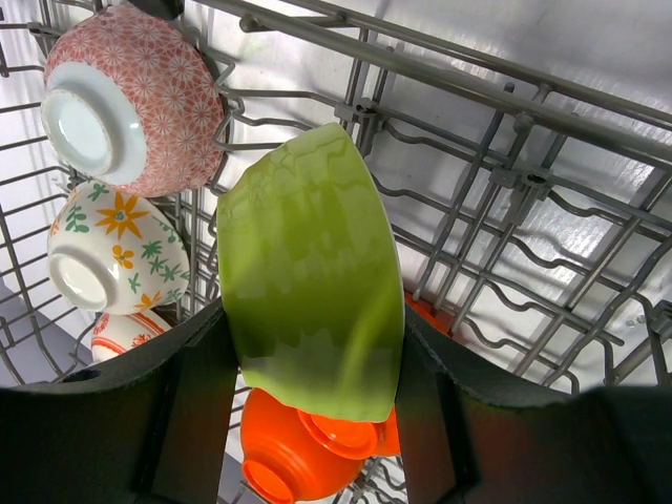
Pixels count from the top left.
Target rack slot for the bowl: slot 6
[request] What's the additional depth of point column 379, row 445 compared with point column 237, row 336 in millimeters? Roughly is fine.
[reply] by 98 mm
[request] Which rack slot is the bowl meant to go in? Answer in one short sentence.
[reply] The bowl should go in slot 6.
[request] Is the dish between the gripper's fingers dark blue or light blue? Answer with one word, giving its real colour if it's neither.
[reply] Green
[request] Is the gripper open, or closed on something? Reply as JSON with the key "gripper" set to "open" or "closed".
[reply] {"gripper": "closed"}
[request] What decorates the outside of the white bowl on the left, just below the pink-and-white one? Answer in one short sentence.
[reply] It has orange and yellow flowers with green leaves.
